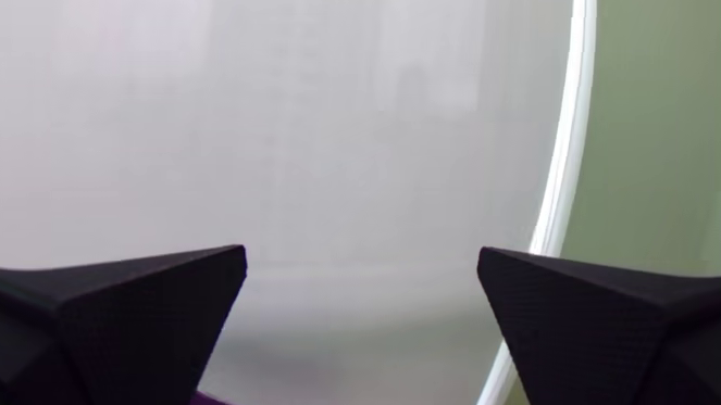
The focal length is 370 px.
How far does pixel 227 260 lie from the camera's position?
0.094m

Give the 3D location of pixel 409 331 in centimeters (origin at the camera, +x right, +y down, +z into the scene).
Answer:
(6.3, 17.0, 46.5)

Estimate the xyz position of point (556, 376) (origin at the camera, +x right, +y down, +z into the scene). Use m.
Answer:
(0.042, 0.039, 0.067)

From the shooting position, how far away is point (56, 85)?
245 mm

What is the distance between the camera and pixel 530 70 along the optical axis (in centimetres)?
40.6

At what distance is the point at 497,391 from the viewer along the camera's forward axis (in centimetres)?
55.3

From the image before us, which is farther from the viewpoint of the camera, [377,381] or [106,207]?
[377,381]

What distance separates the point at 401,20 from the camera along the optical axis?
0.334m

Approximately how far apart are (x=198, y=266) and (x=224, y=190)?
0.270 meters

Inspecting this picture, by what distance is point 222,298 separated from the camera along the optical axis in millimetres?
92

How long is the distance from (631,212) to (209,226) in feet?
1.580

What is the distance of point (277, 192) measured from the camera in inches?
13.87

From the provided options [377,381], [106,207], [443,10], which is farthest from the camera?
[377,381]

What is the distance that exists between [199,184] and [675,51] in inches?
21.73

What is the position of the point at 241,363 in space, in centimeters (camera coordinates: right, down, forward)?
(-13.7, 19.1, 39.5)

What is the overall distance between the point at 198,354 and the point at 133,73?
289 mm

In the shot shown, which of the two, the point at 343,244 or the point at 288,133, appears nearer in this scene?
the point at 288,133

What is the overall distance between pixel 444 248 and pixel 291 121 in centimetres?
23.5

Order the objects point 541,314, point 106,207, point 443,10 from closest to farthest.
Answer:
point 541,314 → point 106,207 → point 443,10

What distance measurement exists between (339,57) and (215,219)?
19.4 cm

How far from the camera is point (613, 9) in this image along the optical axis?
362 mm

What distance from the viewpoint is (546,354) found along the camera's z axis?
71mm

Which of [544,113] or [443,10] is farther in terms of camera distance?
[544,113]
